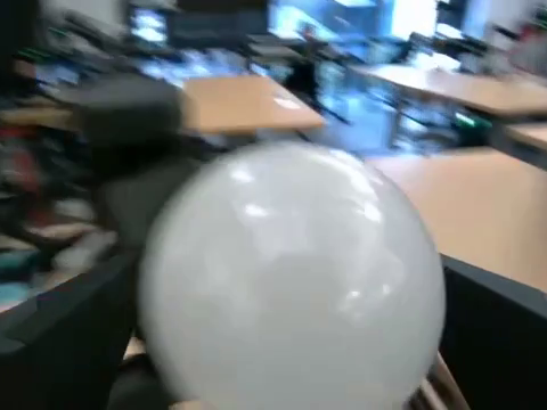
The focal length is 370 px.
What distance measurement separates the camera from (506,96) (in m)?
2.58

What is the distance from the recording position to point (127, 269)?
0.09m

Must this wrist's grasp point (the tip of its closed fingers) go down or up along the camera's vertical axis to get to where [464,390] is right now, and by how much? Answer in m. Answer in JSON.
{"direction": "down", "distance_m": 0.025}

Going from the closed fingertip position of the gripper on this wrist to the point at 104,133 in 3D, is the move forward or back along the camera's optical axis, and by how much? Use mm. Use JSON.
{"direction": "forward", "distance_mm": 60}

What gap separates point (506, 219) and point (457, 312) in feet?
3.30

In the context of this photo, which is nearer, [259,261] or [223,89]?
[259,261]

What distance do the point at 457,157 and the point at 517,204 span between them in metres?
0.39

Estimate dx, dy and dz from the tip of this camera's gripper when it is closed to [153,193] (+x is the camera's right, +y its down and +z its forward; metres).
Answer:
(-0.063, -0.024, 0.067)

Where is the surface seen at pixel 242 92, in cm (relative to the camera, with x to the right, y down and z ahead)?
(-23.6, -82.6, 271.2)

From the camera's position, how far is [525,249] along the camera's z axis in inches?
32.14

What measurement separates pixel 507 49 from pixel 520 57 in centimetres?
14.5

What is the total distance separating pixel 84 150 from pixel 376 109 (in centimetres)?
478.1

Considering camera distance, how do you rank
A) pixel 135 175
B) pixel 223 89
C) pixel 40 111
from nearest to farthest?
pixel 135 175, pixel 40 111, pixel 223 89

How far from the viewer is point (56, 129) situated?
2.31 metres

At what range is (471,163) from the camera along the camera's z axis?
4.358 ft

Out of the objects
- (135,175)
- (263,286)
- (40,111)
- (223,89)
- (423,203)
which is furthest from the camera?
(223,89)

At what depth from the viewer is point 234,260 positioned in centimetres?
7.2

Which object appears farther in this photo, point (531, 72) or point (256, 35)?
point (256, 35)

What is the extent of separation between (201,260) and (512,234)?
98.2 cm

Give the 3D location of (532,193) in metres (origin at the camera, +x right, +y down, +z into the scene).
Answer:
(0.739, -0.034, 1.093)

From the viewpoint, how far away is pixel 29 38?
226.3cm

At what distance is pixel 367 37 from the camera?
4.45 metres

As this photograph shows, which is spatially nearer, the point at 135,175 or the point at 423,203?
the point at 135,175

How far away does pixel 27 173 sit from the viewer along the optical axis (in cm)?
221.8

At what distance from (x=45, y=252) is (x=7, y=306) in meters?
0.12

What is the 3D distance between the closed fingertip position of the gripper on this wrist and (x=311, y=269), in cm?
3.9

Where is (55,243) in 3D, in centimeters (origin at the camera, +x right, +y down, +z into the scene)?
(-43.7, 7.6, 71.4)
